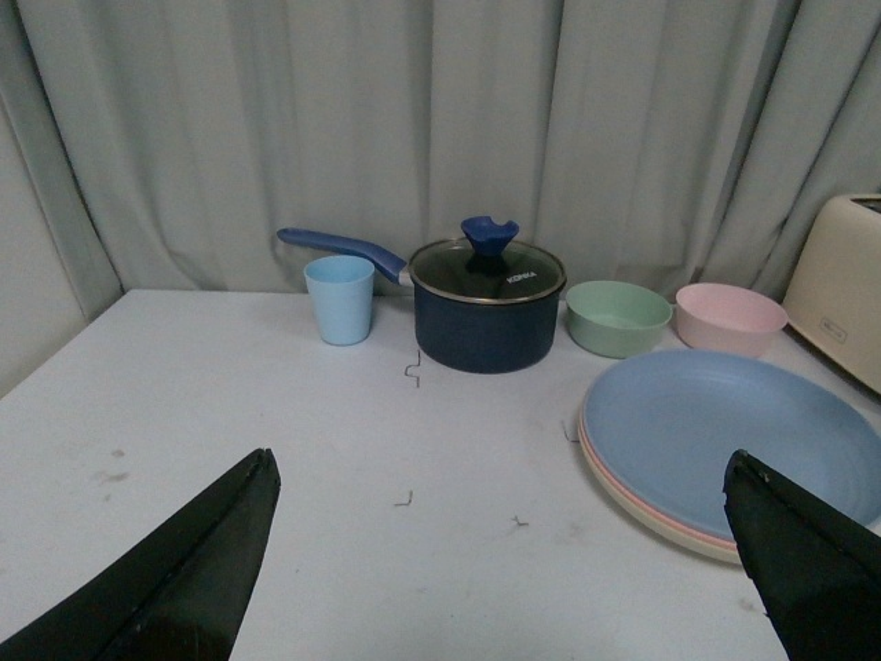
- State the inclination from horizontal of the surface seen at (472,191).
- 85 degrees
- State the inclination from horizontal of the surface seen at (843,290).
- 88 degrees
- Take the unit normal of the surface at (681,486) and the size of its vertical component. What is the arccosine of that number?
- 1 degree
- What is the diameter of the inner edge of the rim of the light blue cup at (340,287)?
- 2.7 inches
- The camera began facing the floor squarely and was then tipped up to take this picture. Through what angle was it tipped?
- 59 degrees
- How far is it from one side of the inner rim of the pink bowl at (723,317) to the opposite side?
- 4.4 inches
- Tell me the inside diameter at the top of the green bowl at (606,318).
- 4.3 inches
